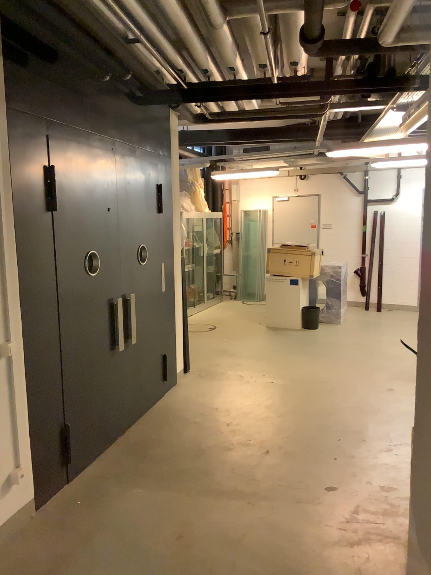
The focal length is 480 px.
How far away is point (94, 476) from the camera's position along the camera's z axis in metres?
3.48

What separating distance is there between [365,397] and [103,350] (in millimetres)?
2676

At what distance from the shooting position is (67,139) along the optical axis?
2357mm

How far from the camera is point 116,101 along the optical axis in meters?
2.30

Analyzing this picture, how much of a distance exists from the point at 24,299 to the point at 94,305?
0.85m

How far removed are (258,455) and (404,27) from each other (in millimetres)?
3246

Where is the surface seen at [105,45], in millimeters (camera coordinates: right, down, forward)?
(-555, -1202, 2434)

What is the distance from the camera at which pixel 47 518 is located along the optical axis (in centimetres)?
300

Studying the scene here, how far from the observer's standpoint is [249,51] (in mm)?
3406

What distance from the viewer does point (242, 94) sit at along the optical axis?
11.3 feet

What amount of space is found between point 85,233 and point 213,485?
204cm

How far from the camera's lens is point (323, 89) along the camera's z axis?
3.38 m

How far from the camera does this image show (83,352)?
3.61m

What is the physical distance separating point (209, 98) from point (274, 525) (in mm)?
2907

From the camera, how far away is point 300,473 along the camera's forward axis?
3.47 m

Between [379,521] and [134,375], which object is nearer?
[379,521]

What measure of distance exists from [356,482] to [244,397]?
1767 mm

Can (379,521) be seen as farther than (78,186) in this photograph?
No

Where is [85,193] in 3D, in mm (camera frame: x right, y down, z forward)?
(-951, -647, 3518)

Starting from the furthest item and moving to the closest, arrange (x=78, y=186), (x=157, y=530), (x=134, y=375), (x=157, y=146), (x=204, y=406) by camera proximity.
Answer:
1. (x=204, y=406)
2. (x=134, y=375)
3. (x=78, y=186)
4. (x=157, y=530)
5. (x=157, y=146)

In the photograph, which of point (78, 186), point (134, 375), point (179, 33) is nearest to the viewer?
point (179, 33)

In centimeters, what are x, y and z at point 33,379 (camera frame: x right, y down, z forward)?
(-116, 63, 306)

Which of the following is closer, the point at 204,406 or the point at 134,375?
the point at 134,375
